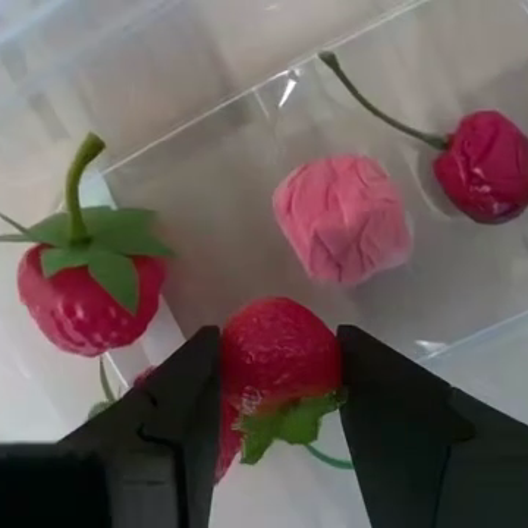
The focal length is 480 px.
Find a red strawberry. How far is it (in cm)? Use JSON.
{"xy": [277, 349], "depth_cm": 9.4}
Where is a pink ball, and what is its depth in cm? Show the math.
Location: (342, 220)
Edges: (316, 160), (369, 276)
Apparent size = √((369 - 316)² + (276 - 160)²) = 128 px
True size ≈ 3.0 cm
Distance = focal length × true size / apparent size = 480 × 3.0 / 128 = 11.2 cm
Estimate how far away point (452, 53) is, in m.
0.112
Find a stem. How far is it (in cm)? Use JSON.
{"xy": [382, 115], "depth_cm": 11.5}
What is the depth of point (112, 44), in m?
0.118
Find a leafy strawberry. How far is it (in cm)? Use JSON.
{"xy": [87, 298], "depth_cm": 10.5}
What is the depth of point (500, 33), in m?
0.110
